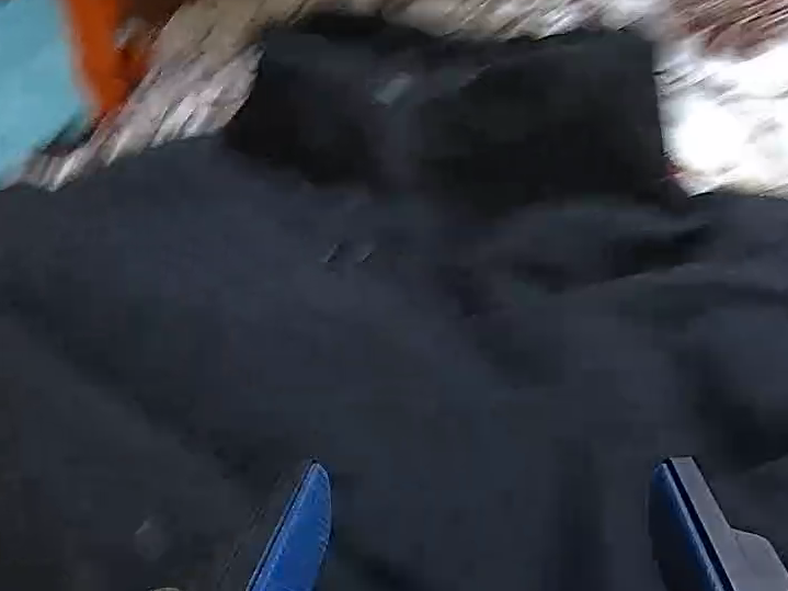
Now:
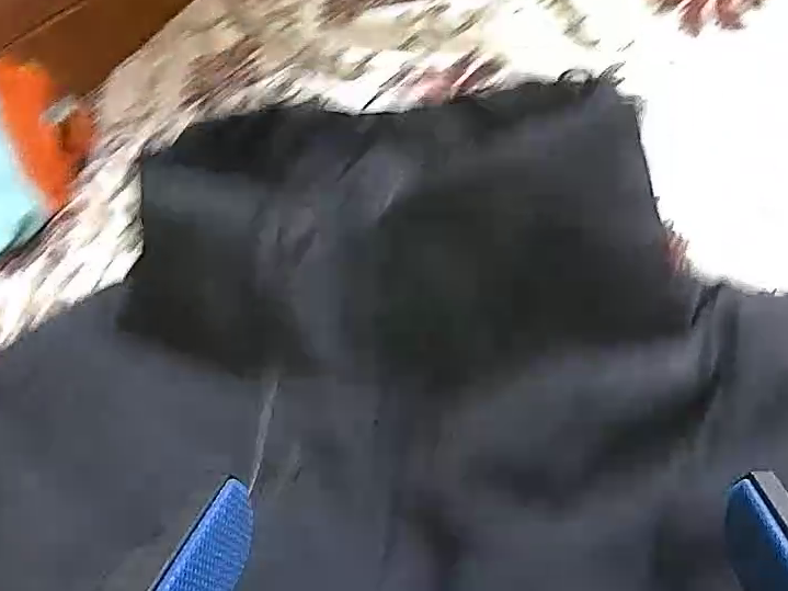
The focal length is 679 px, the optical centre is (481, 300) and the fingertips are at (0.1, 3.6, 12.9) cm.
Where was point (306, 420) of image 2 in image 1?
[379, 221]
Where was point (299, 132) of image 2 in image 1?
[398, 34]
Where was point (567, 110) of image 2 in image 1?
[604, 37]
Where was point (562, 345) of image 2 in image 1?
[582, 197]
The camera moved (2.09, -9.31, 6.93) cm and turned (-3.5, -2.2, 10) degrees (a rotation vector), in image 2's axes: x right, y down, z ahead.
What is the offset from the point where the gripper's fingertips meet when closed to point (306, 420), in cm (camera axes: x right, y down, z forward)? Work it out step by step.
In image 1: (379, 221)
Lens distortion: small
Without the rotation = (379, 221) rotated by (3.5, 2.2, -10) degrees = (389, 196)
Disparity in y = 196 - 420 = -224 px
Pixels from centre = 196 - 300 = -104 px
Depth = (focal length * move down - pixels from centre * move ahead) / disparity = (679 * (-9.31) - (-104) * 6.93) / (-224) = (-6321.49 - (-720.72)) / (-224) = -5600.77 / (-224) = 25.0 cm
Right of the camera ≈ -6.7 cm
Down from the camera ≈ 4.6 cm
Offset = (right, down, depth) - fingertips = (-6.7, 4.6, 25.0) - (0.1, 3.6, 12.9) = (-6.8, 1.0, 12.1) cm
Between the fingers? no
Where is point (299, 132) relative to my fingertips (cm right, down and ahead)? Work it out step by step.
In image 1: (398, 34)
Lens distortion: too large to triangulate
Depth by eye ≈ 30.3 cm
Right of the camera ≈ -8.5 cm
Down from the camera ≈ -7.9 cm
Offset = (right, down, depth) - fingertips = (-8.5, -7.9, 30.3) - (0.1, 3.6, 12.9) = (-8.6, -11.5, 17.4) cm
Between the fingers? no
